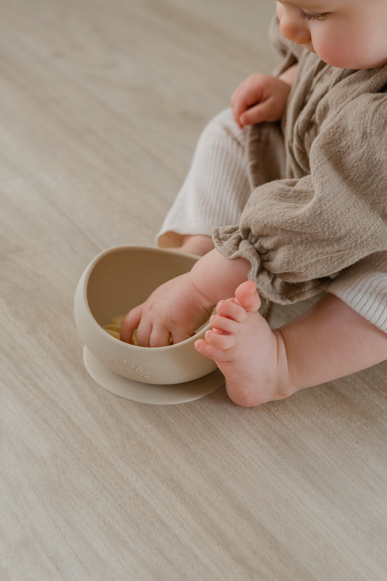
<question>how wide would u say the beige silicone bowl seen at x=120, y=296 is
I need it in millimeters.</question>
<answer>116 millimeters</answer>
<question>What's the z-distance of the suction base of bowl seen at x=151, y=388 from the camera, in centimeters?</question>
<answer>77.4 centimeters</answer>
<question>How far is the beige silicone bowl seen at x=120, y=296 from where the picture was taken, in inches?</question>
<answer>32.6 inches</answer>
